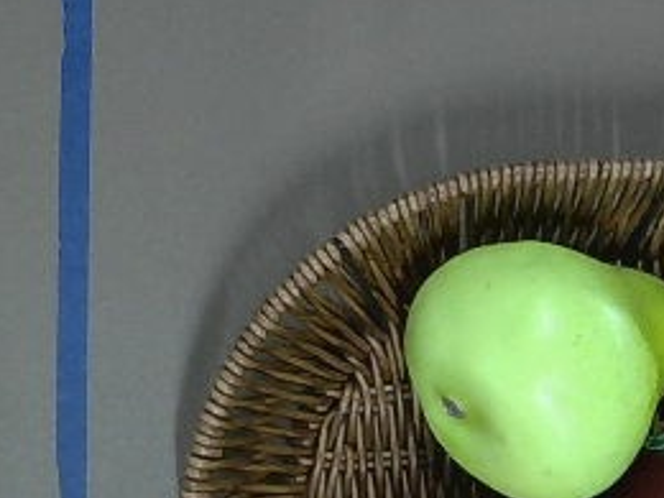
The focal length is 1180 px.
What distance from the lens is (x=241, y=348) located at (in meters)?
0.35

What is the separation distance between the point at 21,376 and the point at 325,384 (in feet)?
0.32

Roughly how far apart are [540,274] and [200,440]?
10.9cm

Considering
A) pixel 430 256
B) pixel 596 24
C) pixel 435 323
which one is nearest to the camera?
pixel 435 323

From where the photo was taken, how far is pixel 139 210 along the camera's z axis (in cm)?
38.4

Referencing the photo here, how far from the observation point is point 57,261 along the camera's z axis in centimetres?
38.1

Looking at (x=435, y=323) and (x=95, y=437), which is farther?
(x=95, y=437)

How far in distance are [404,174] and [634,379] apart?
3.89 inches

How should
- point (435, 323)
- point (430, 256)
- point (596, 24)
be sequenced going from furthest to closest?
point (596, 24) → point (430, 256) → point (435, 323)

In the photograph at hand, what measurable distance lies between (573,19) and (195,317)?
0.525ft

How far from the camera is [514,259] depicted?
346 mm

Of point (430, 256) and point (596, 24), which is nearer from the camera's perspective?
point (430, 256)

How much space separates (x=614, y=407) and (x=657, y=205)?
2.81 inches

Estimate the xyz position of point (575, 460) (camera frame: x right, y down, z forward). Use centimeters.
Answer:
(6.6, 5.7, 34.2)

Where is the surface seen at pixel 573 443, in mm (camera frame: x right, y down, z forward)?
(65, 52, 340)

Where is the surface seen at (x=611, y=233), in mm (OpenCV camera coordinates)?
(87, -6, 388)

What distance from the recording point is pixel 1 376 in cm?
38.3

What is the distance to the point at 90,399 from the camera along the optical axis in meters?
0.39

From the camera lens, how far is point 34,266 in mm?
380

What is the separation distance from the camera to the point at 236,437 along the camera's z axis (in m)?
0.36

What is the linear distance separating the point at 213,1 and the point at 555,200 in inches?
4.91

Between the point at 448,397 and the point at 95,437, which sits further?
the point at 95,437

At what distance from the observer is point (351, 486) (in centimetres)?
39.3
